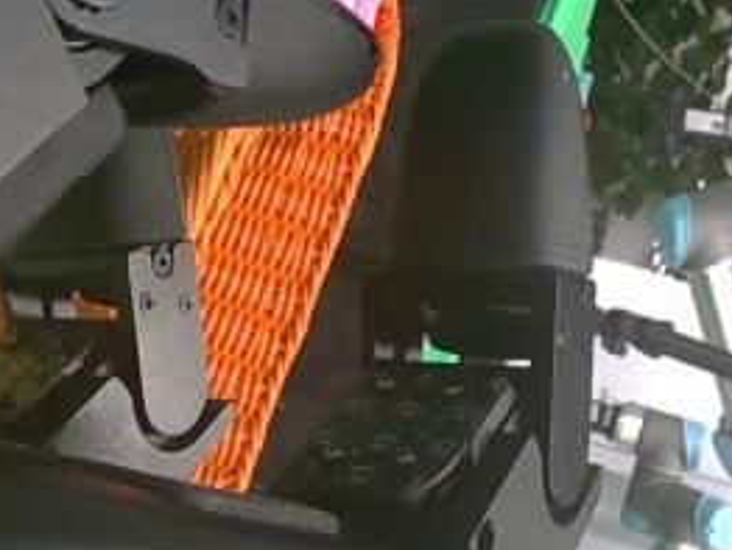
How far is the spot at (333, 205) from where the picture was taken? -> About 21.5 in from the camera.
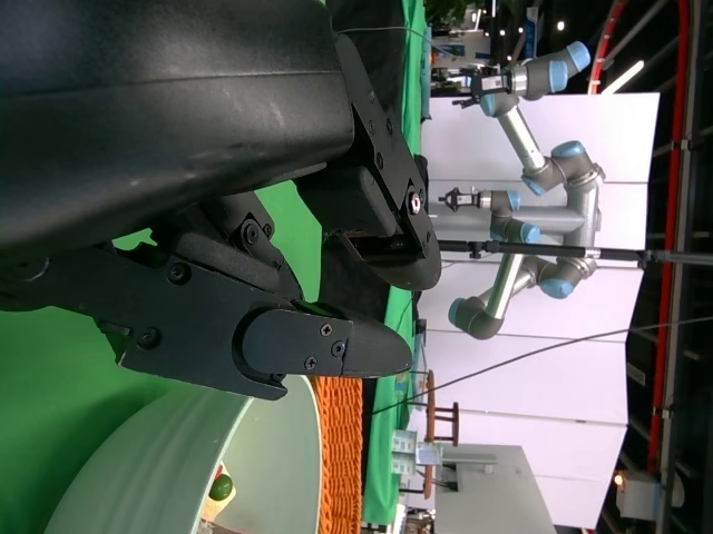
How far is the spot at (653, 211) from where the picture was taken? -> About 187.4 in from the camera.
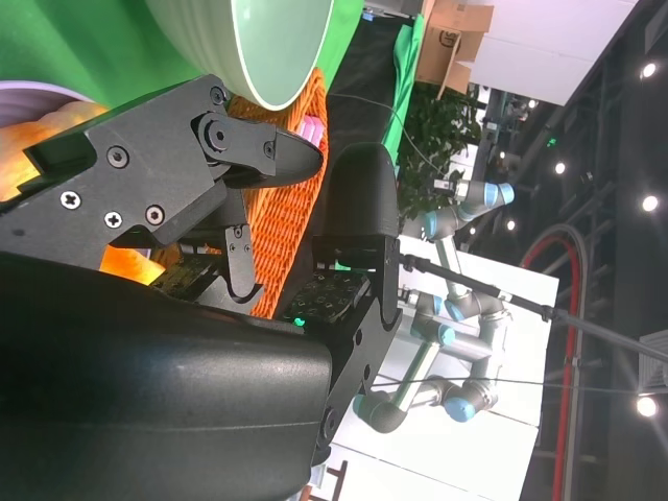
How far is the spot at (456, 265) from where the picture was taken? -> About 74.2 in from the camera.
